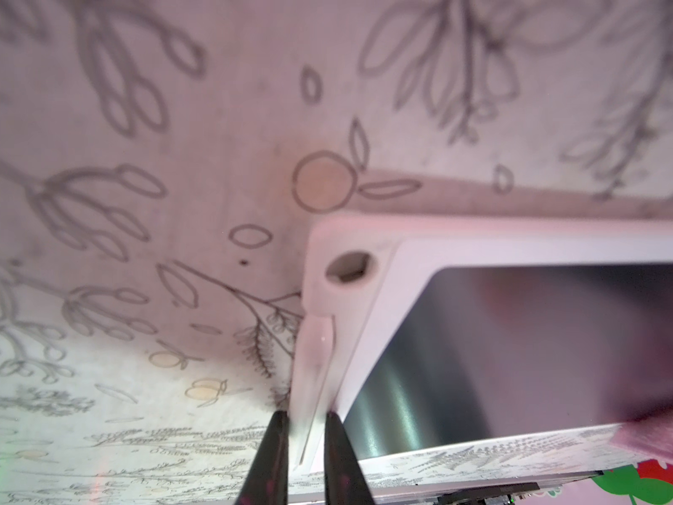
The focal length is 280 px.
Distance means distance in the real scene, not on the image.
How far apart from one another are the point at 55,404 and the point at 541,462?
1.251ft

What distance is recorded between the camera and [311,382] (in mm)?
75

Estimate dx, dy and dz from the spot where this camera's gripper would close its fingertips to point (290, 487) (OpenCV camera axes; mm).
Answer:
(-27, 111, 110)

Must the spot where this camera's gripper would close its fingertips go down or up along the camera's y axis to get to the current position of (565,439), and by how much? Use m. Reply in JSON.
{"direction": "down", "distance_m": 0.067}

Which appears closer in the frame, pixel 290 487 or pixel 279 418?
pixel 279 418

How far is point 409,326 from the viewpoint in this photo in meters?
0.066

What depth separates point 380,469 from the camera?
0.635ft

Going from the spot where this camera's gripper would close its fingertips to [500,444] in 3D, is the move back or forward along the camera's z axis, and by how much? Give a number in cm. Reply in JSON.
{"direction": "forward", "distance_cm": 9.2}

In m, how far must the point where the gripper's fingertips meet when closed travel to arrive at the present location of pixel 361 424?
0.021

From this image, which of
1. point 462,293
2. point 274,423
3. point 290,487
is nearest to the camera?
point 462,293

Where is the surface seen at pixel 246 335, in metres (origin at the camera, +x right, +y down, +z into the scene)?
(-0.020, 0.017, 0.061)

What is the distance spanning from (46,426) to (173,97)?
0.105 m

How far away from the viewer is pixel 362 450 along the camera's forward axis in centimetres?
12.9

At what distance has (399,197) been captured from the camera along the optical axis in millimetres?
44

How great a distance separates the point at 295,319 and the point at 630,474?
79.7 cm

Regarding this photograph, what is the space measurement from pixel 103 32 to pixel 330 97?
23mm

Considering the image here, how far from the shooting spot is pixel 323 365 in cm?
6.9

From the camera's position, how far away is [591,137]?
4.3 centimetres

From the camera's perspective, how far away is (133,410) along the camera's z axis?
3.05 inches

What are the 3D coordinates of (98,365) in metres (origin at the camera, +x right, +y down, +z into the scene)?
(-0.054, 0.024, 0.059)

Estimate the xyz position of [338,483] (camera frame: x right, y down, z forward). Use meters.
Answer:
(0.000, 0.049, 0.063)

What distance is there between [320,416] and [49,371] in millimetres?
72

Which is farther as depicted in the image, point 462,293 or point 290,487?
point 290,487

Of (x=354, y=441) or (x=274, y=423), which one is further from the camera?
(x=354, y=441)

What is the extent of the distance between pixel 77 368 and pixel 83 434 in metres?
0.045

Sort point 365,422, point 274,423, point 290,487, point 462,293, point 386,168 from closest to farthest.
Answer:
point 386,168
point 462,293
point 274,423
point 365,422
point 290,487

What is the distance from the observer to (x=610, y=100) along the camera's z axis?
0.132 ft
